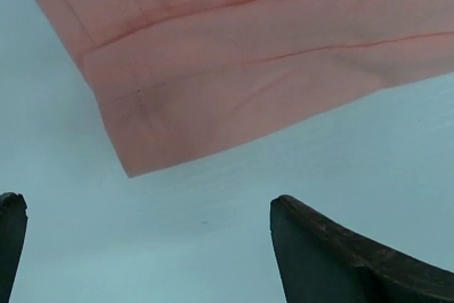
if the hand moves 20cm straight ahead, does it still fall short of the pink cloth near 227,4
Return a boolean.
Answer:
false
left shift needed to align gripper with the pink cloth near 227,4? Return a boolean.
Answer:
false
